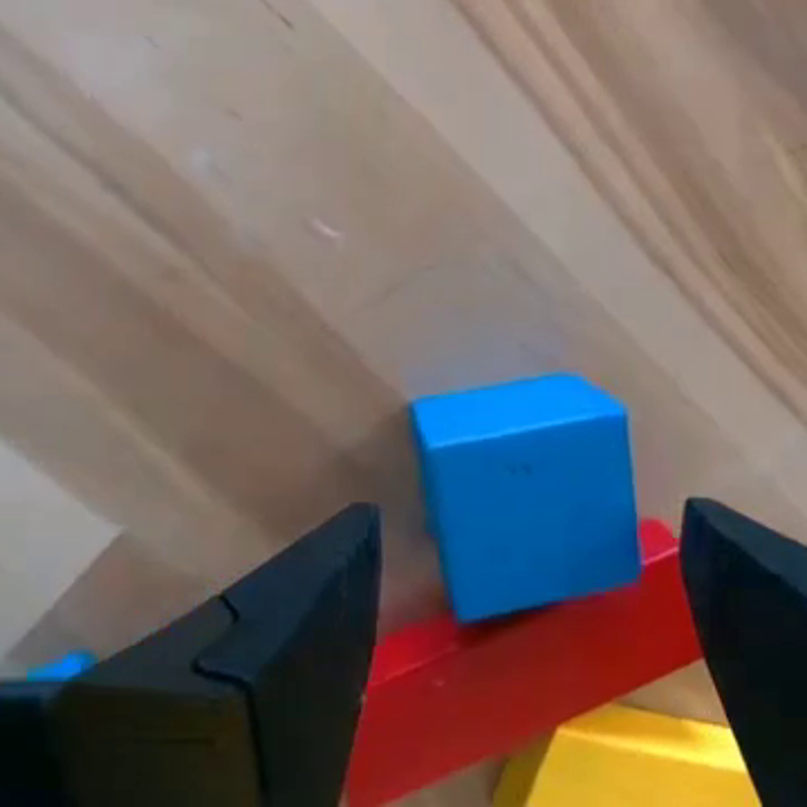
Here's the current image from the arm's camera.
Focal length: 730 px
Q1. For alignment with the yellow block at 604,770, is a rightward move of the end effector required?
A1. yep

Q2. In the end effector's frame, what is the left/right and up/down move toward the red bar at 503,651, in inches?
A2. To center the red bar at 503,651 on the tool axis, the gripper moves 0.2 inches left and 1.2 inches down.

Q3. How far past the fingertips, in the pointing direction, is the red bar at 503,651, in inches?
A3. 0.4 inches ahead.

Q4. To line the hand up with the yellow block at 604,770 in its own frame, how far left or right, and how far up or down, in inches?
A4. Move the gripper 0.6 inches right and 2.4 inches down.

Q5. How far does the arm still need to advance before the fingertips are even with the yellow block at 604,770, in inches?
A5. 0.5 inches from the fingertips.

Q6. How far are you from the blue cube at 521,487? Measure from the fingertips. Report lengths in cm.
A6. Close to 0.7 centimetres.

